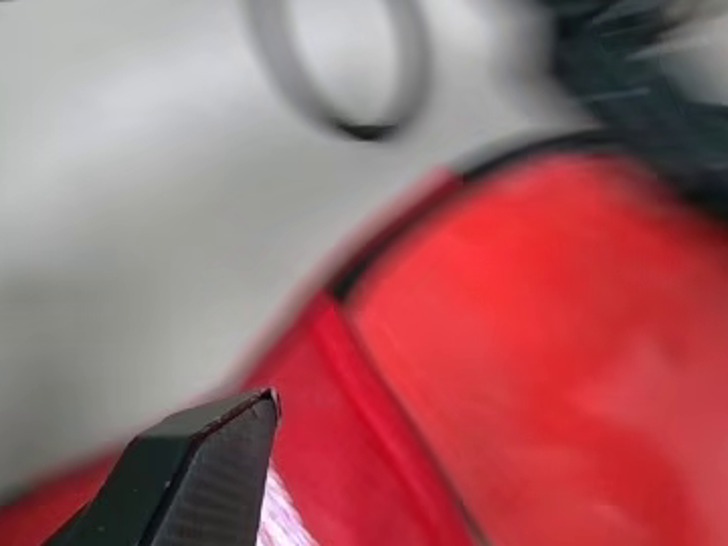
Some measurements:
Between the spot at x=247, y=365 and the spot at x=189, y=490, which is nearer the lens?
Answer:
The spot at x=189, y=490
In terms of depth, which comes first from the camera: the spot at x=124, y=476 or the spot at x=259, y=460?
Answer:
The spot at x=124, y=476
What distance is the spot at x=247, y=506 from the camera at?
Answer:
9.1 cm
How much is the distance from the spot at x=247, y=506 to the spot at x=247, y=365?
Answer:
18.1 cm
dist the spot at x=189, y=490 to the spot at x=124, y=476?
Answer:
0.7 cm
